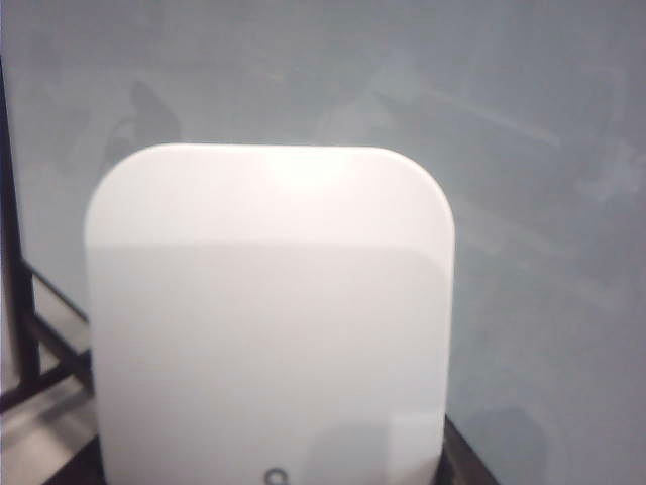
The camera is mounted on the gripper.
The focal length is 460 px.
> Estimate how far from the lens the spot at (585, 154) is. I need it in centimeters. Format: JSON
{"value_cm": 28.7}
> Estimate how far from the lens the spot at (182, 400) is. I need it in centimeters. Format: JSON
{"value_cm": 7.6}
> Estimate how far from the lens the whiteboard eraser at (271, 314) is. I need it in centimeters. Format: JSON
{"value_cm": 7.6}
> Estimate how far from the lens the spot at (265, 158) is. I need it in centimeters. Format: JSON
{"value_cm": 7.5}
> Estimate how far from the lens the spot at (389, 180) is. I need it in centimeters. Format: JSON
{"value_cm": 7.6}
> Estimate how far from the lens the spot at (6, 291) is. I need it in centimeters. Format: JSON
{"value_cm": 58.2}
